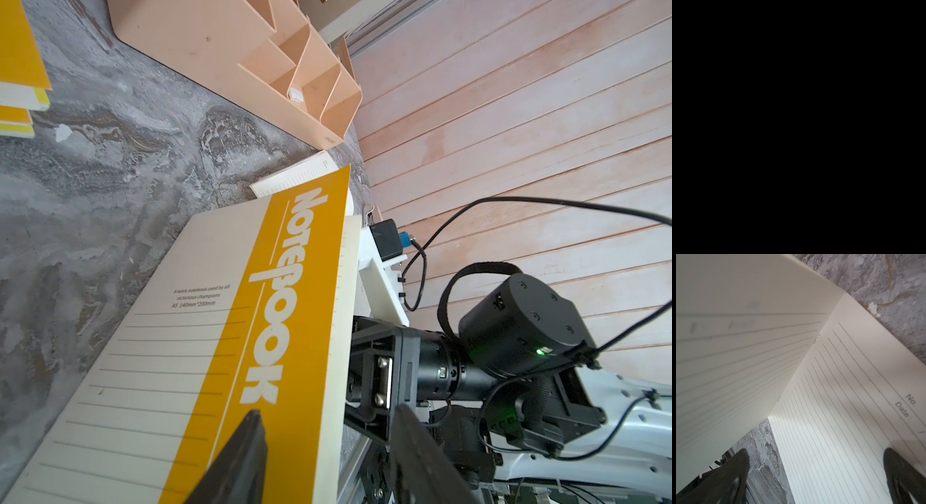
The side of the gripper that the flat lined page located at (841, 405) is on is the right.
Aiming the end effector at the flat lined page located at (841, 405) requires, in the camera image, a move up.
